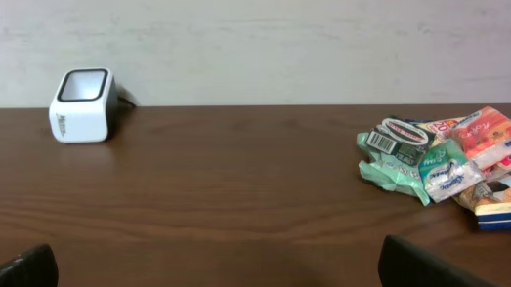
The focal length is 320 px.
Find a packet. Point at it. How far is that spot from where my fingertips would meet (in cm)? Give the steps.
Where the fingertips would meet: at (210, 270), depth ≈ 9.5 cm
Packet: at (391, 174), depth ≈ 36.9 cm
Ahead = object depth - fingertip depth = 36.9 - 9.5 = 27.4 cm
Right of the fingertips ≈ 21.1 cm
Down from the fingertips ≈ -1.1 cm
Distance = √(ahead² + right² + down²) = √(27.4² + 21.1² + (-1.1)²) = 34.6 cm
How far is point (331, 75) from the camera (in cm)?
58.6
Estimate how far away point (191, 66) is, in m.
0.581
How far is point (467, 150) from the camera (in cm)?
36.3
